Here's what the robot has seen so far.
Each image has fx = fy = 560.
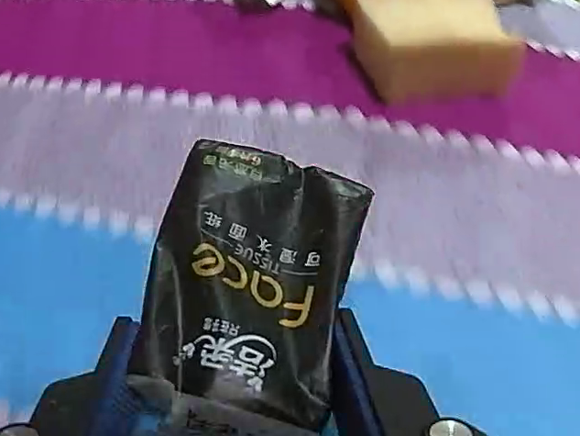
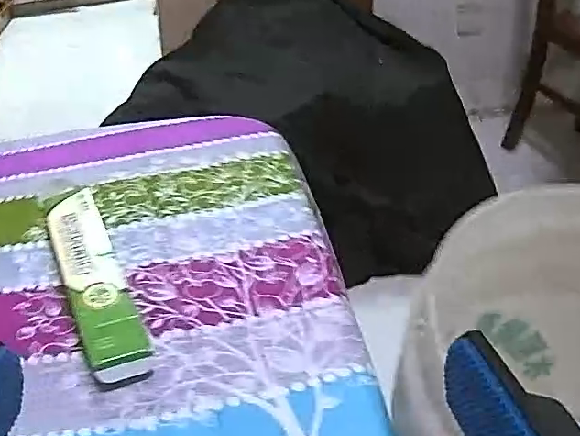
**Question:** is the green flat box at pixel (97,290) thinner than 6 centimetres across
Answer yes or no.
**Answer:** Yes.

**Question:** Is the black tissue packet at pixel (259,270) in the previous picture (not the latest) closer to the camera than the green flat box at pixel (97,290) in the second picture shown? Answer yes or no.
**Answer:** Yes.

